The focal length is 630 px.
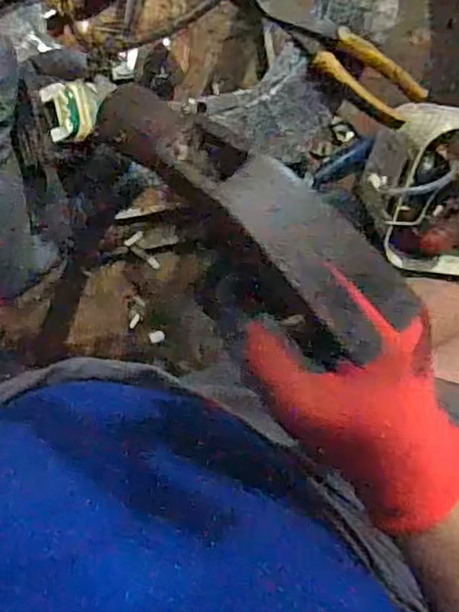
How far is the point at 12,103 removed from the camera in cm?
31.8

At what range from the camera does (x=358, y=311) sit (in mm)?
213

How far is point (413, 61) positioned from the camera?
1.02 meters

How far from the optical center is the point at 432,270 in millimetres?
880

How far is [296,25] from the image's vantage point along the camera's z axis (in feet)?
1.85

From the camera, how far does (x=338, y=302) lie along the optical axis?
211 mm

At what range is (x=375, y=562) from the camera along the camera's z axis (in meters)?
0.34

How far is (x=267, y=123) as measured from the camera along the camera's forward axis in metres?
0.56

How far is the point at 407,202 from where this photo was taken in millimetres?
869
